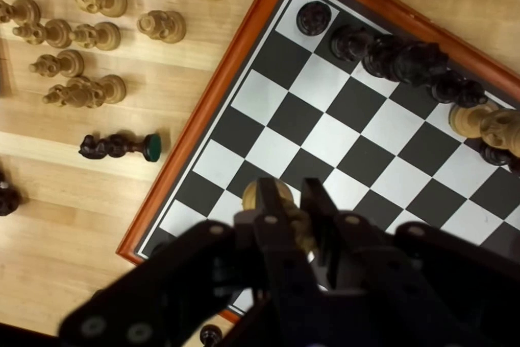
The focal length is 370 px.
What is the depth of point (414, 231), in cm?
11.8
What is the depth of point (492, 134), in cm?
28.0
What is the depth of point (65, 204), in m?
0.449
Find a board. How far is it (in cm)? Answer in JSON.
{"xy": [296, 118], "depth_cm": 35.4}
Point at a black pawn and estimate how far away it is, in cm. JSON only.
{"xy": [315, 14], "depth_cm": 31.6}
